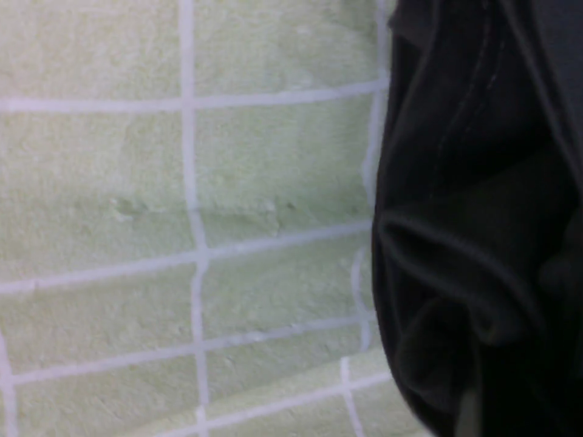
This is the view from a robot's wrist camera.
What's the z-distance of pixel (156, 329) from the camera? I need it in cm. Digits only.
14.9

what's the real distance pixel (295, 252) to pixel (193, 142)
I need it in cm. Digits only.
4.2

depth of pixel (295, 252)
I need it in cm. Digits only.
15.2

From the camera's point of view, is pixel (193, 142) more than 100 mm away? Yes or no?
yes

